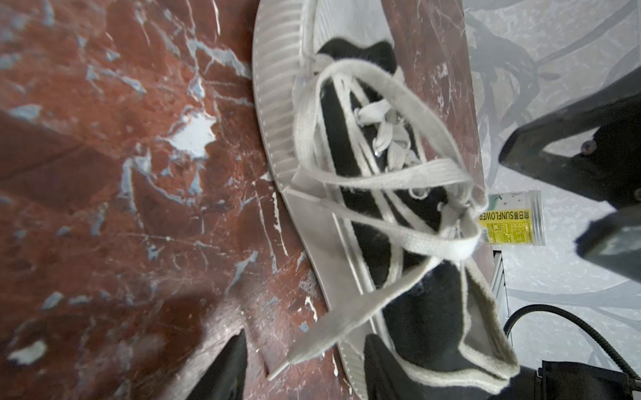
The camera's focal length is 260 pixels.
Could you estimate how far the sole located at (x=276, y=111) is from the camera?
=> 11.4 cm
From this vantage point, how far off is the spot at (x=295, y=251)?
=> 14.0 cm
Tell me the distance between the camera and the spot at (x=67, y=147).
=> 7.3 cm
The spot at (x=435, y=5) is how far from the camera?
=> 36.4 cm
How far is the spot at (x=268, y=242) from where the picture was taken?
=> 12.7 cm
